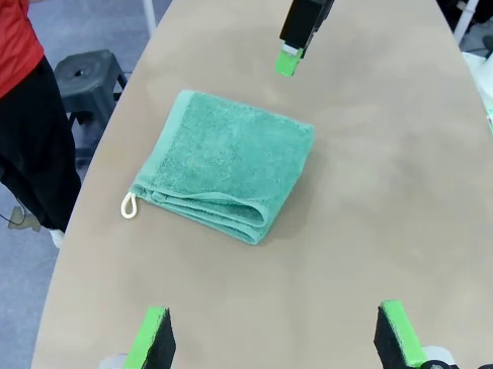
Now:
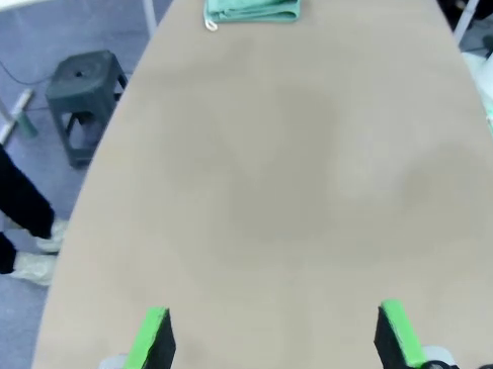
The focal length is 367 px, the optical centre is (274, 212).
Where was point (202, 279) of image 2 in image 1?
[202, 280]
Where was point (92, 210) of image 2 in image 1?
[92, 211]
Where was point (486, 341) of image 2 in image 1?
[486, 341]
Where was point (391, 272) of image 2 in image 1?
[391, 272]
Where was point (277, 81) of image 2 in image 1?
[277, 81]
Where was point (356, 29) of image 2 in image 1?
[356, 29]
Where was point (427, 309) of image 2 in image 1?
[427, 310]
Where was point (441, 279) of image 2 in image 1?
[441, 279]
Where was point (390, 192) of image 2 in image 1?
[390, 192]
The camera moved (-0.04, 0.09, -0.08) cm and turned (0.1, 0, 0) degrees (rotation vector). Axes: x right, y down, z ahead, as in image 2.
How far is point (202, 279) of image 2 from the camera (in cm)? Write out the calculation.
Match in image 1: (202, 280)
Lens distortion: small
With the camera's turn undone = (202, 280) rotated by (-0.1, 0, 0) degrees = (202, 281)
Parallax in y = 281 - 279 = 2 px, too small to triangulate
Depth ≈ 38.7 cm
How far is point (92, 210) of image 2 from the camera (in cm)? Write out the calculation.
Match in image 1: (92, 211)
Lens distortion: too large to triangulate
Depth ≈ 42.1 cm
